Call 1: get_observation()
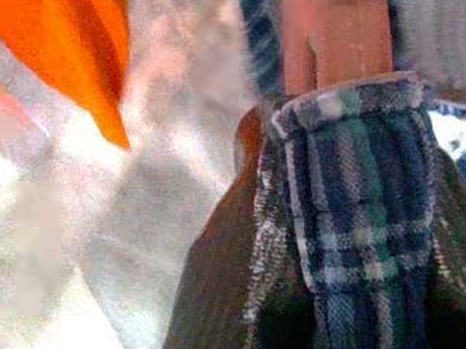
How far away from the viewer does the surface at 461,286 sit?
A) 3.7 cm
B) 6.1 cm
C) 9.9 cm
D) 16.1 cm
B
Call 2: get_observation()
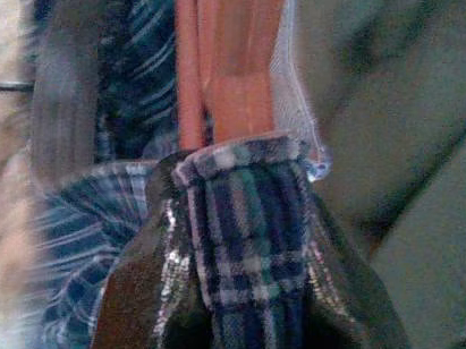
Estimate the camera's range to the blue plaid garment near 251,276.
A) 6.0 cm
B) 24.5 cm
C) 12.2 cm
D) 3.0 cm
A
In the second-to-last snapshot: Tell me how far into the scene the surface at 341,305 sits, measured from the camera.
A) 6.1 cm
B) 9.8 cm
A
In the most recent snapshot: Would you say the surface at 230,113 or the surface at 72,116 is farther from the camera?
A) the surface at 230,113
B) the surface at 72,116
B
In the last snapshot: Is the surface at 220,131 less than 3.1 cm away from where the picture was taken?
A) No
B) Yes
A
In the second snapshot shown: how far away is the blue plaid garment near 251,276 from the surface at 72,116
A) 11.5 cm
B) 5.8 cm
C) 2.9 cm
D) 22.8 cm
A
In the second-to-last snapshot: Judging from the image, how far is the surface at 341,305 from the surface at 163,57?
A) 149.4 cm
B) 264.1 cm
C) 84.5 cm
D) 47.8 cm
C
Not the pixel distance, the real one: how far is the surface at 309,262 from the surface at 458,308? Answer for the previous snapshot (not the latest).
1.7 cm
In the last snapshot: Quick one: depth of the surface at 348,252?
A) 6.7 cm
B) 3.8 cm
A
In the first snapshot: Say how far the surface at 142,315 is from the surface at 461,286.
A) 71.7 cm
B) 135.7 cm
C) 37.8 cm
A
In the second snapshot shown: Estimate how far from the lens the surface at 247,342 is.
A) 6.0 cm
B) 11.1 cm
A
